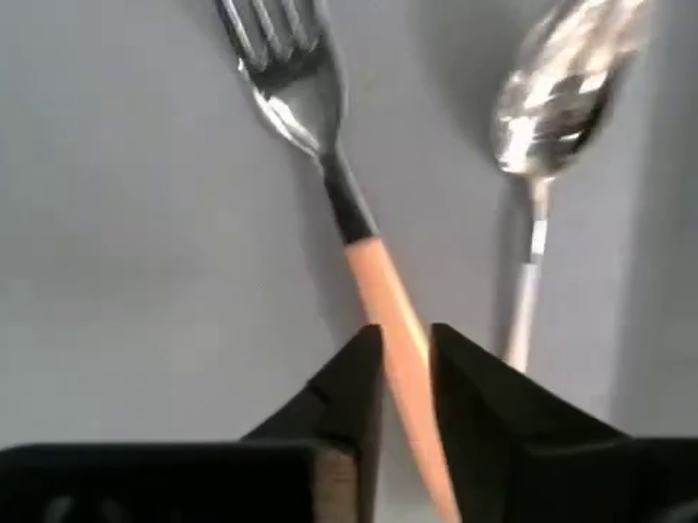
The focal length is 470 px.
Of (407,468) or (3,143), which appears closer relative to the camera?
(3,143)

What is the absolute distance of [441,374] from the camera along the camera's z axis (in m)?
0.09

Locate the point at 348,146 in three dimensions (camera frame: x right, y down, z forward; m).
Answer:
(0.000, -0.027, 0.112)

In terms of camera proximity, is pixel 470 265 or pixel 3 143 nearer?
pixel 3 143

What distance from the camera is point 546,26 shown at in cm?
11.2

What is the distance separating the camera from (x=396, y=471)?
0.14 meters

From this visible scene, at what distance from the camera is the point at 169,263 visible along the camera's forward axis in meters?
0.12

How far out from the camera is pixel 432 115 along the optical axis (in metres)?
0.12

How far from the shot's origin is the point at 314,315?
12.4cm

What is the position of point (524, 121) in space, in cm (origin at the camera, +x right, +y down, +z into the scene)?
(4.3, -3.5, 11.5)

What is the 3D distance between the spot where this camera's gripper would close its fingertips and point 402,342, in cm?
1.5

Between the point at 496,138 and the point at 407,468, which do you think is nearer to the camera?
the point at 496,138

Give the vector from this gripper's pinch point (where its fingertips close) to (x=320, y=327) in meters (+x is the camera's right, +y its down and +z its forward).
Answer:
(-0.022, -0.001, 0.016)

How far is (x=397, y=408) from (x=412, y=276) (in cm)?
3.8

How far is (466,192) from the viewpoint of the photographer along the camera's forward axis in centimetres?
12.1

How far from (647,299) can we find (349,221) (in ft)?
0.32

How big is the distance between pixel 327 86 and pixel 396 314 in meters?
0.06

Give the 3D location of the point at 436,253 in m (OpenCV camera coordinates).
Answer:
(0.023, -0.002, 0.125)

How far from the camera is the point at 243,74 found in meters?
0.10

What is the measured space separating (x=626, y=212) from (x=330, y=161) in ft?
0.28

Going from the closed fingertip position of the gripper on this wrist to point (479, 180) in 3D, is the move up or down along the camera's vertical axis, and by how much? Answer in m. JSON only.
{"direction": "up", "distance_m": 0.039}

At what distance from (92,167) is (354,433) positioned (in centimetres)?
8.7

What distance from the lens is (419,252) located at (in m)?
0.12

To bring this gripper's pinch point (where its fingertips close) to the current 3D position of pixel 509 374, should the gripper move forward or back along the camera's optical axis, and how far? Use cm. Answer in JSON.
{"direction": "back", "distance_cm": 3.0}

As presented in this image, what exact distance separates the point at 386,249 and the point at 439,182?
2.2cm
